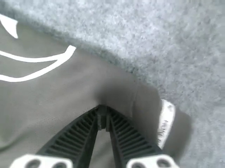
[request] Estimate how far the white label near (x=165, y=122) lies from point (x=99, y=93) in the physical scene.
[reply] 6.4 cm.
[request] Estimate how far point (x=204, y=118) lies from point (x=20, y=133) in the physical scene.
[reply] 16.3 cm.
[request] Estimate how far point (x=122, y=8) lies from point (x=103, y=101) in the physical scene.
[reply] 7.3 cm.
